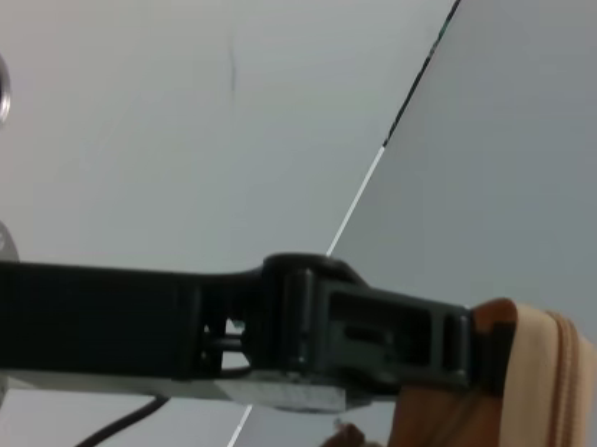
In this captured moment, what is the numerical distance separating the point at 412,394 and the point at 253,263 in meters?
0.555

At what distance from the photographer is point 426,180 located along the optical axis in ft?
2.435

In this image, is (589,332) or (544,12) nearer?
(589,332)

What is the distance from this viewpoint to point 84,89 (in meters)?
0.677

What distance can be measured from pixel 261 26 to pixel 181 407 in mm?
328

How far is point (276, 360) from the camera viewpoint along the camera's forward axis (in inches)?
7.18

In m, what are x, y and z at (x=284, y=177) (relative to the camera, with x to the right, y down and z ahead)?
(-0.012, -0.040, 0.765)

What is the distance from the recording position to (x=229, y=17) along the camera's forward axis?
724 millimetres

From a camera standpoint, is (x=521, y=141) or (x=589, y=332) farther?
(x=521, y=141)

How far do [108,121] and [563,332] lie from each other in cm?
54.0

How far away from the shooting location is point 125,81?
0.690 meters

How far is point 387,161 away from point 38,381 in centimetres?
59.6

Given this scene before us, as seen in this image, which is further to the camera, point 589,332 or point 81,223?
point 81,223

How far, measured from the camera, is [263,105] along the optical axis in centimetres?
74.8

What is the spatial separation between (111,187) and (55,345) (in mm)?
502

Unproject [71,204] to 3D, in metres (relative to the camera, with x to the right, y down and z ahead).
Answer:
(-0.172, -0.014, 0.684)

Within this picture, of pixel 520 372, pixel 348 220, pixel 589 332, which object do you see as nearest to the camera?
pixel 520 372

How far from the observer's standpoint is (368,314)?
0.192 meters

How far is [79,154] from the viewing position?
68.2cm

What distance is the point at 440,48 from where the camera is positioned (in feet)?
2.643

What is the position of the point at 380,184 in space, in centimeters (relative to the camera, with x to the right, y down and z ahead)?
(7.4, -3.5, 78.2)

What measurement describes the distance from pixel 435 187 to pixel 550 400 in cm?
54.6

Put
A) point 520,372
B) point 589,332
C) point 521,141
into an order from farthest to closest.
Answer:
point 521,141 > point 589,332 > point 520,372
